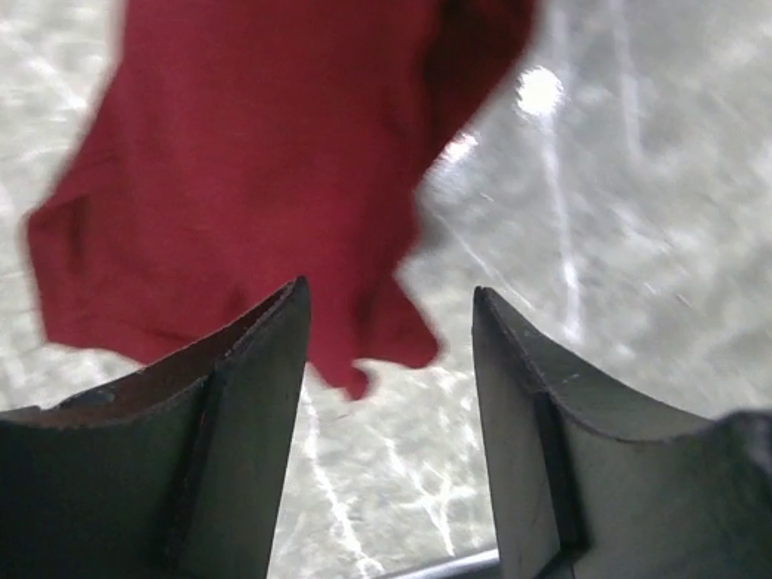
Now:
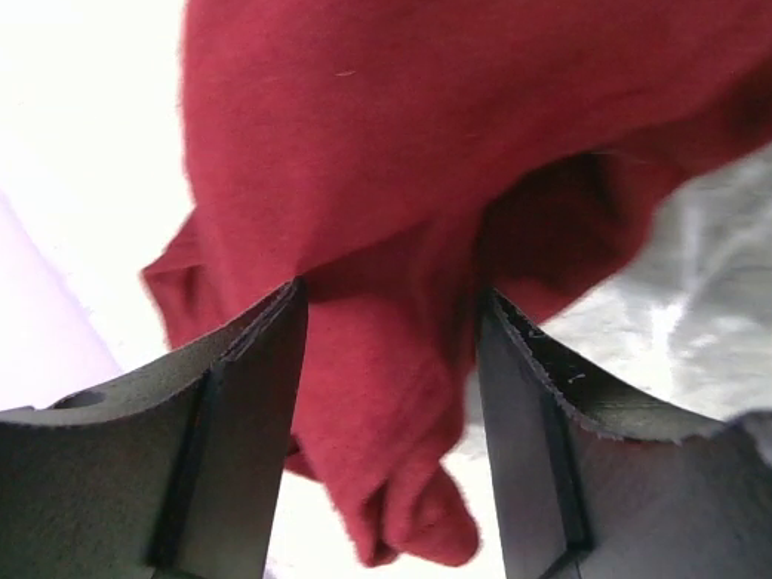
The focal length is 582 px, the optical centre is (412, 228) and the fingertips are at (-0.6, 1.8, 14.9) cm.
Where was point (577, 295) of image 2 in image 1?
[485, 93]
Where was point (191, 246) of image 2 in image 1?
[84, 178]
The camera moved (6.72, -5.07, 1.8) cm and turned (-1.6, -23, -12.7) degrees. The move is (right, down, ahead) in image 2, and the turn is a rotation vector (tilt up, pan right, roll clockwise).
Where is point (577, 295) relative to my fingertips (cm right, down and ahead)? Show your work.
Same point in image 1: (485, 93)
Lens distortion: small
With the camera's turn undone = (485, 93) rotated by (1.6, 23, 12.7) degrees = (787, 104)
Parallax in x = 787 - 577 = 210 px
Pixels from centre = 787 - 412 = 375 px
Depth = (focal length × move right - pixels from centre × move ahead) / parallax = (582 × 6.72 - 375 × 1.8) / 210 = (3911.04 - 675) / 210 = 3236.04 / 210 = 15.4 cm
Right of the camera = (x - centre x) × depth / focal length = (577 - 412) × 15.4 / 582 = 4.4 cm
Down from the camera = (y - centre y) × depth / focal length = (295 - 228) × 15.4 / 582 = 1.8 cm
From the fingertips = (right, down, depth) - fingertips = (4.4, 1.8, 15.4) - (-0.6, 1.8, 14.9) = (5.0, 0.0, 0.5) cm
Would closing now pinch that exact spot? maybe
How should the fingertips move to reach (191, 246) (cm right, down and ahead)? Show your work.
Same point in image 1: (84, 178)
Lens distortion: small
With the camera's turn undone = (84, 178) rotated by (1.6, 23, 12.7) degrees = (362, 130)
Parallax in x = 362 - 191 = 171 px
Pixels from centre = 362 - 412 = -50 px
Depth = (focal length × move right - pixels from centre × move ahead) / parallax = (582 × 6.72 - (-50) × 1.8) / 171 = (3911.04 - (-90)) / 171 = 4001.04 / 171 = 23.4 cm
Right of the camera = (x - centre x) × depth / focal length = (191 - 412) × 23.4 / 582 = -8.9 cm
Down from the camera = (y - centre y) × depth / focal length = (246 - 228) × 23.4 / 582 = 0.7 cm
From the fingertips = (right, down, depth) - fingertips = (-8.9, 0.7, 23.4) - (-0.6, 1.8, 14.9) = (-8.3, -1.1, 8.5) cm
Would closing now pinch that exact spot? no
